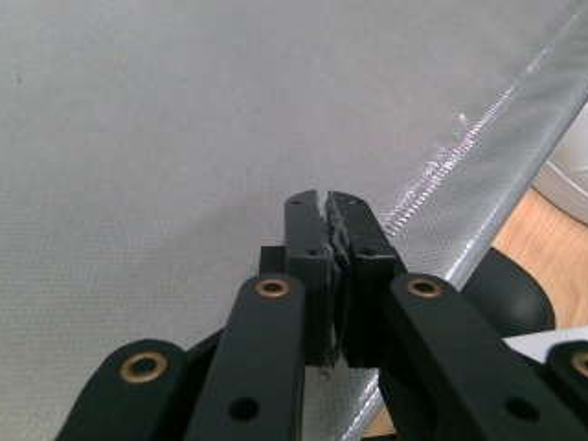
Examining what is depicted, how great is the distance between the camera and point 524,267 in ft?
1.210

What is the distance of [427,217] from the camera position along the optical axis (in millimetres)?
144

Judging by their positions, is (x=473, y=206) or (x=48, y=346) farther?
(x=473, y=206)

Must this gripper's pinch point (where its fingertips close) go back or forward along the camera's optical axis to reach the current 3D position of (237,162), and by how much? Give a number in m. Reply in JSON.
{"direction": "forward", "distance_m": 0.050}

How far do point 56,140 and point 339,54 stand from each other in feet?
0.442

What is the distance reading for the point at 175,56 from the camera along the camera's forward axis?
18.2cm

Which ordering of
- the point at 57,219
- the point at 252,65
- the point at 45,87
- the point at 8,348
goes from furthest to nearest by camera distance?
1. the point at 252,65
2. the point at 45,87
3. the point at 57,219
4. the point at 8,348

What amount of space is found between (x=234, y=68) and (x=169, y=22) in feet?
0.137

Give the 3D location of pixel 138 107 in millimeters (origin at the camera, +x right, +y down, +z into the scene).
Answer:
(-66, -48, 166)

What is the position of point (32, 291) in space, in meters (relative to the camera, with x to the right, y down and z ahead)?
(-0.078, 0.021, 0.116)

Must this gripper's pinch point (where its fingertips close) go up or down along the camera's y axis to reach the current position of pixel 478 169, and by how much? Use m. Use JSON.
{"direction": "up", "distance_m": 0.022}

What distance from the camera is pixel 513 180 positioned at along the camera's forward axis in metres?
0.147

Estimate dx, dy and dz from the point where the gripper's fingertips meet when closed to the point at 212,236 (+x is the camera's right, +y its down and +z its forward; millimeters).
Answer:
(-36, 3, 28)

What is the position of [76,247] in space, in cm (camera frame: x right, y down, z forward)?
(-7.5, 0.9, 13.5)

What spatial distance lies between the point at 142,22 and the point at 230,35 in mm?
42

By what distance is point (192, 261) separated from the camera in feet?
0.430

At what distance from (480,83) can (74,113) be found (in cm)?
18.6

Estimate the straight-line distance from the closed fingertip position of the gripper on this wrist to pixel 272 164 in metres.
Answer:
0.060

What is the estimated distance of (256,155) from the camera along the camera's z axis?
0.540ft

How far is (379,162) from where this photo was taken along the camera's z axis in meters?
0.170

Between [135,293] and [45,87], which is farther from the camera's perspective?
[45,87]

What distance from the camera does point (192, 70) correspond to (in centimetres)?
18.0

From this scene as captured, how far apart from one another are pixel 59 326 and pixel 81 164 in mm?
68

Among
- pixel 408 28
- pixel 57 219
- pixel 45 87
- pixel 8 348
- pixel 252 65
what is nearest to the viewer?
pixel 8 348

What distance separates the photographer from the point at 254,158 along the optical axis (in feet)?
0.537

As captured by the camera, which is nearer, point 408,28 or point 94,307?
point 94,307

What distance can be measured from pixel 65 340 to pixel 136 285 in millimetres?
24
